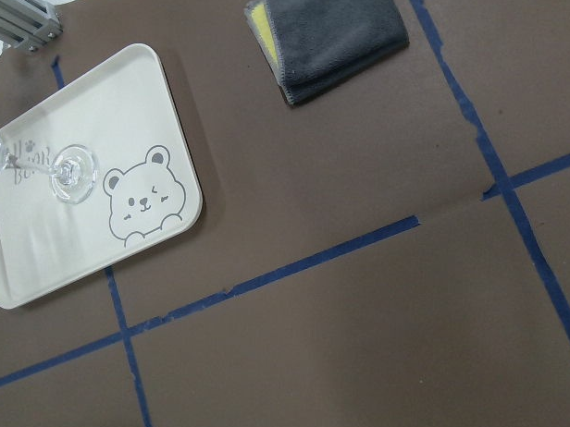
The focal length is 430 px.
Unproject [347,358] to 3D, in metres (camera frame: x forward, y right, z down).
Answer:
(0.372, 0.054, 0.126)

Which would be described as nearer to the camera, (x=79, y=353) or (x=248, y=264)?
(x=248, y=264)

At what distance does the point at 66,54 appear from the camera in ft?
1.735

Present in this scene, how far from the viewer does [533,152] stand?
0.335m

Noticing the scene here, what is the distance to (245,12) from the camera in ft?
1.438

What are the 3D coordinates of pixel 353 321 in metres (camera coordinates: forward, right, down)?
(0.374, 0.059, 0.094)

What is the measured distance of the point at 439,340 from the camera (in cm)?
34.7

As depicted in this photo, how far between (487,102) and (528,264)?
0.135 metres

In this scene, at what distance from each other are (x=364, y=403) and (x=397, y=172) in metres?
0.200

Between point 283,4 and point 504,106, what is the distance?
22.2cm

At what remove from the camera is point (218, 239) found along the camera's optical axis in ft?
1.405

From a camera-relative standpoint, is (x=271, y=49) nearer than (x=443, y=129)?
No

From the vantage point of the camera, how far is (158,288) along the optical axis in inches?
17.65

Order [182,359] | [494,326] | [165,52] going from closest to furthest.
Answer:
[494,326] → [182,359] → [165,52]

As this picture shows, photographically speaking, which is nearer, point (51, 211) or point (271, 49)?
point (271, 49)

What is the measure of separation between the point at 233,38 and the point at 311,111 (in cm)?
12.2

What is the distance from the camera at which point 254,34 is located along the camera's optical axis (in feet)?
1.429

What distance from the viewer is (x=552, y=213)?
1.072 feet

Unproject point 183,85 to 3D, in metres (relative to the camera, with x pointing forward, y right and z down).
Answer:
(0.461, -0.109, -0.138)

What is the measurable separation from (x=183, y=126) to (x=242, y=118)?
7.0 cm

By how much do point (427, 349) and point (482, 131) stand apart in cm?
18.5

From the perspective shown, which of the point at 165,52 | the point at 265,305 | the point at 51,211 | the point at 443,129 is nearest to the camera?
the point at 443,129

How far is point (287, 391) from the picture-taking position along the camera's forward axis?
0.389 meters
